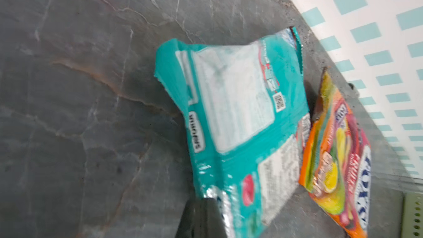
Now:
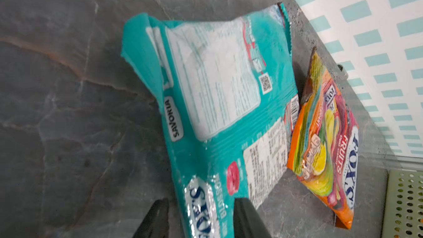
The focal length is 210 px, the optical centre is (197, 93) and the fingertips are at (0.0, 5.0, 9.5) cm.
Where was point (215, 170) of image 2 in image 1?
[232, 181]
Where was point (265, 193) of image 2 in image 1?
[278, 208]
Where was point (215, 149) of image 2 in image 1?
[233, 161]
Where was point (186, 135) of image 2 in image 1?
[207, 147]
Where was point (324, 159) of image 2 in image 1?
[335, 178]
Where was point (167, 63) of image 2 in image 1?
[192, 82]
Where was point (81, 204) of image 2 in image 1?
[113, 207]
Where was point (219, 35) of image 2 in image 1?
[238, 58]
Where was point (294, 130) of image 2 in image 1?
[305, 147]
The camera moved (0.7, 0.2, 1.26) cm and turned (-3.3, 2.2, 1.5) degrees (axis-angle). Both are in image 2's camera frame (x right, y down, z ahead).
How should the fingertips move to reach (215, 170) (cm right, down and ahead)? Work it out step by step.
Same point in image 1: (232, 181)
Lens distortion: small
With the camera's turn undone = (232, 181) rotated by (3.3, -2.2, -1.5) degrees = (225, 166)
Shift in x = 225 - 215 = 10 px
Pixels from centre = 225 - 197 = 28 px
Depth = (focal length * move right - pixels from centre * move ahead) / shift = (210 * 0.7 - 28 * 1.26) / 10 = (147 - 35.28) / 10 = 111.72 / 10 = 11.2 cm
Right of the camera ~ 0.9 cm
Down from the camera ~ 3.8 cm
From the fingertips = (right, down, depth) - fingertips = (0.9, 3.8, 11.2) - (0.0, 5.0, 9.5) = (0.9, -1.2, 1.7) cm
Would closing now pinch that exact spot? no
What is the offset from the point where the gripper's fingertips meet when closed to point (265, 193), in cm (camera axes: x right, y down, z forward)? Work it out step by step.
Same point in image 1: (278, 208)
Lens distortion: small
With the camera's turn undone = (278, 208) rotated by (3.3, -2.2, -1.5) degrees = (269, 189)
Shift in x = 269 - 265 = 4 px, too small to triangulate
Depth by eye ~ 15.3 cm
Right of the camera ~ 5.0 cm
Down from the camera ~ 6.8 cm
From the fingertips = (right, down, depth) - fingertips = (5.0, 6.8, 15.3) - (0.0, 5.0, 9.5) = (5.0, 1.8, 5.8) cm
Would closing now pinch that exact spot? no
